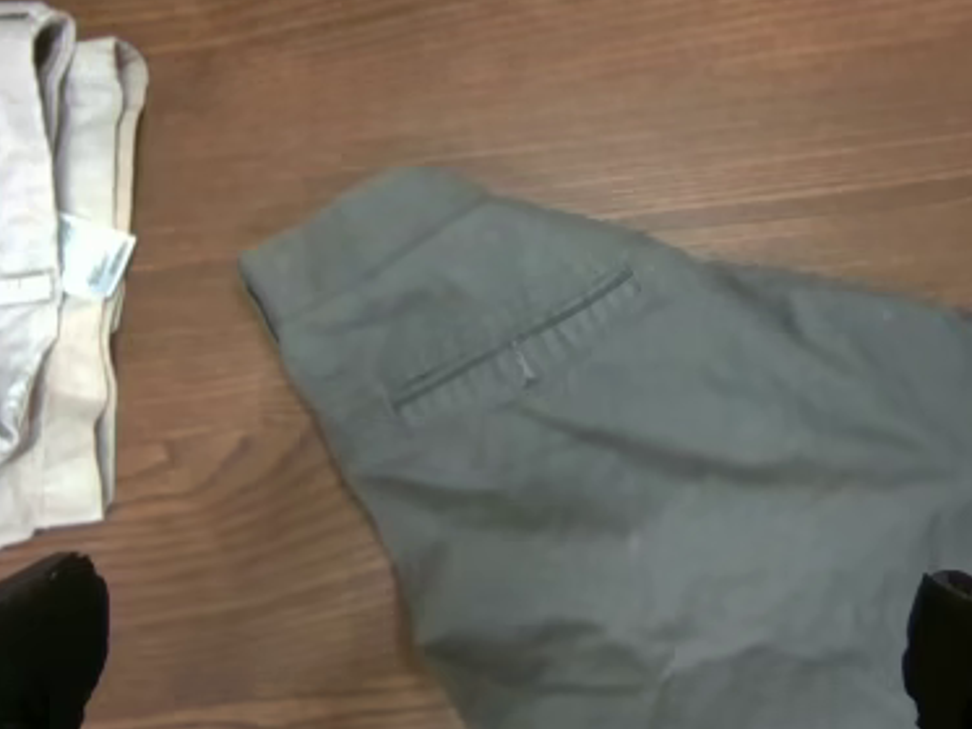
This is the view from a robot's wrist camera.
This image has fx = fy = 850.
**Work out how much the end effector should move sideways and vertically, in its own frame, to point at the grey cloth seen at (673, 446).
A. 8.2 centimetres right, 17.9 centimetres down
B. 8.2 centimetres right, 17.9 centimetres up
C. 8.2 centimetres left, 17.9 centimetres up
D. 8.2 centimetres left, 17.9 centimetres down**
A.

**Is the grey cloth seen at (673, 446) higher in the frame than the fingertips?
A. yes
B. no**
A.

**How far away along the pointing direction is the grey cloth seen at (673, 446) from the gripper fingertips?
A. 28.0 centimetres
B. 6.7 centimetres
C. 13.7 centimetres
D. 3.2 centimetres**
A.

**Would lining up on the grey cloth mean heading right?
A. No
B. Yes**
B.

